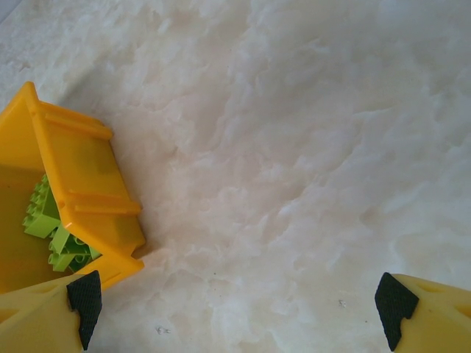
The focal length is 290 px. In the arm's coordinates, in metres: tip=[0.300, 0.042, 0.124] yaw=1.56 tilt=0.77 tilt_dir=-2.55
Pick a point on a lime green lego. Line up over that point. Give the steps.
Lime green lego: at (43, 218)
Spot straight below the gripper: (318, 255)
Gap right in the picture ≈ -0.242 m
Gap up in the picture ≈ 0.026 m
Picture right, in the arm's axes = (cos(yaw), sin(yaw)) = (cos(1.56), sin(1.56)) = (0.011, 1.000)
Picture up, in the arm's axes = (-sin(yaw), cos(yaw)) = (-1.000, 0.011)
Move = gap right · picture right + gap up · picture up = -0.242 · (0.011, 1.000) + 0.026 · (-1.000, 0.011) = (-0.029, -0.242) m
Target = tip + move = (0.300, 0.042) + (-0.029, -0.242) = (0.271, -0.200) m
Length of the move = √((-0.029)² + (-0.242)²) = 0.244 m
Lined up already (within 0.02 m)? 0.244 ≥ 0.02, so no
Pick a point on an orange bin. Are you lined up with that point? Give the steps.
Orange bin: at (56, 141)
Spot straight below the gripper: (318, 255)
Gap right in the picture ≈ -0.188 m
Gap up in the picture ≈ 0.087 m
Picture right, in the arm's axes = (cos(yaw), sin(yaw)) = (cos(1.56), sin(1.56)) = (0.011, 1.000)
Picture up, in the arm's axes = (-sin(yaw), cos(yaw)) = (-1.000, 0.011)
Move = gap right · picture right + gap up · picture up = -0.188 · (0.011, 1.000) + 0.087 · (-1.000, 0.011) = (-0.089, -0.187) m
Target = tip + move = (0.300, 0.042) + (-0.089, -0.187) = (0.211, -0.145) m
Length of the move = √((-0.089)² + (-0.187)²) = 0.207 m
Lined up (within 0.02 m)? 0.207 ≥ 0.02, so no
